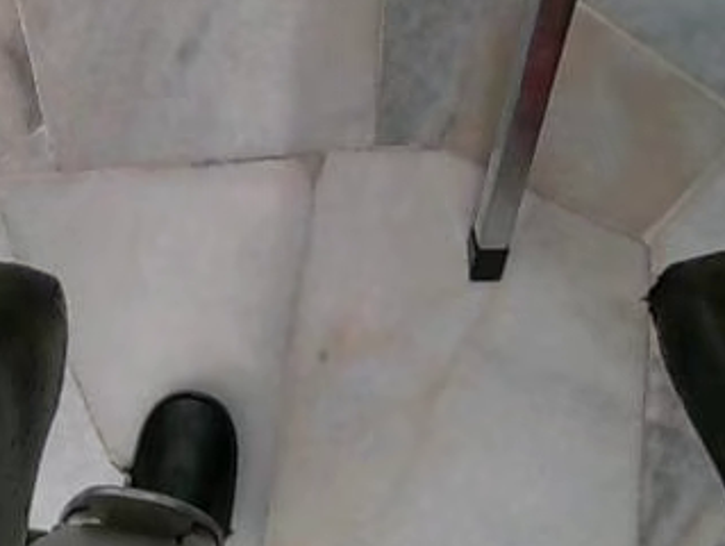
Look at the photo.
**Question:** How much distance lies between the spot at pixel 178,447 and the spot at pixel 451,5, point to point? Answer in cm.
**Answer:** About 37 cm.

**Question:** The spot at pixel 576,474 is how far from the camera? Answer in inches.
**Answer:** I'd estimate 27 in.

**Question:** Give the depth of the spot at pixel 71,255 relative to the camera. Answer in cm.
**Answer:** 64 cm.

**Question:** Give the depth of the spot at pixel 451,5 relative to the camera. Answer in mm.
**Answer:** Estimated at 670 mm.

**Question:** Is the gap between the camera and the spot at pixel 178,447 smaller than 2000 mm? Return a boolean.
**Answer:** True

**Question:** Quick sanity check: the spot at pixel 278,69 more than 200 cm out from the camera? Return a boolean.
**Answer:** False

